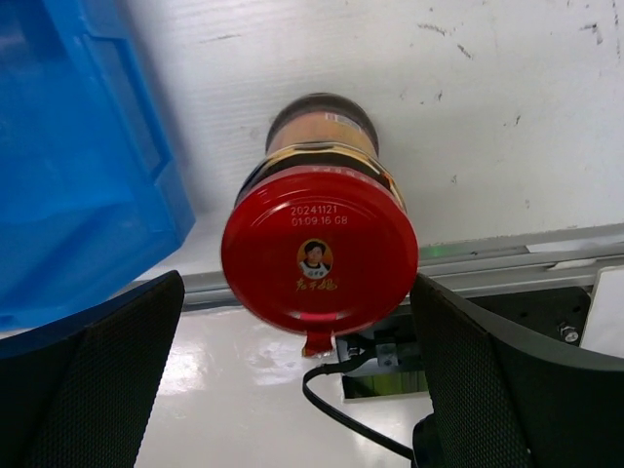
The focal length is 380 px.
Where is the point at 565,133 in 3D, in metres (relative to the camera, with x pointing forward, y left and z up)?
(0.233, -0.156, 0.066)

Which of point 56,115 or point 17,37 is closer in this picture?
point 17,37

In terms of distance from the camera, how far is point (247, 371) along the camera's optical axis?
0.347m

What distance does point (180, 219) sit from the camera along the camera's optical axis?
223 millimetres

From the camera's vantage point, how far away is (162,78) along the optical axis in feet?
0.734

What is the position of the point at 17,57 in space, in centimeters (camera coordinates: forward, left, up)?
(21.7, 16.9, 10.5)

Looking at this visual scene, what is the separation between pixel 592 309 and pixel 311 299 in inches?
11.23

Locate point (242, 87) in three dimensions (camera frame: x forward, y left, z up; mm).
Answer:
(225, 41, 90)

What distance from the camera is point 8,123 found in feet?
0.778

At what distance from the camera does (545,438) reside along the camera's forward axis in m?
0.065

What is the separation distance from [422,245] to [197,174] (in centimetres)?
16.6

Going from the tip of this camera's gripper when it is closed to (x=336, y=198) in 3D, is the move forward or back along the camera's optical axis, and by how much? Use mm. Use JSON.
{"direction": "back", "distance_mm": 38}

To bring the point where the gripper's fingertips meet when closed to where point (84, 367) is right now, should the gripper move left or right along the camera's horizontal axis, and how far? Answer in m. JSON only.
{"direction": "left", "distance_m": 0.046}

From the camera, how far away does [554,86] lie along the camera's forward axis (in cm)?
21.9

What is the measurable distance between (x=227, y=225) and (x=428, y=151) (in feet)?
0.544

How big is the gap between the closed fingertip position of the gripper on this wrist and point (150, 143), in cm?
11.8

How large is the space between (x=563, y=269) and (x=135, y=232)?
0.307 metres

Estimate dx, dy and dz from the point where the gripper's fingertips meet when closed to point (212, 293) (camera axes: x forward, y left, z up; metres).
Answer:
(0.158, 0.074, -0.027)

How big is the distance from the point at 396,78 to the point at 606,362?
0.192 m

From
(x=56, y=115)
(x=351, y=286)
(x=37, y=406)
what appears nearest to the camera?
(x=37, y=406)

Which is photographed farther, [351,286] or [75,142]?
[75,142]

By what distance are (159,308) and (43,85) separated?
186mm

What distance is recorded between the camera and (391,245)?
0.387ft

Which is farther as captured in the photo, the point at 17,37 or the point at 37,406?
the point at 17,37

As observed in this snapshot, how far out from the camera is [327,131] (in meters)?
0.169

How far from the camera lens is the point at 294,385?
35.5cm

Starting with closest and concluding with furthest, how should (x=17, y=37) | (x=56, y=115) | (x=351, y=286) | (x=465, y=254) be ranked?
1. (x=351, y=286)
2. (x=17, y=37)
3. (x=56, y=115)
4. (x=465, y=254)
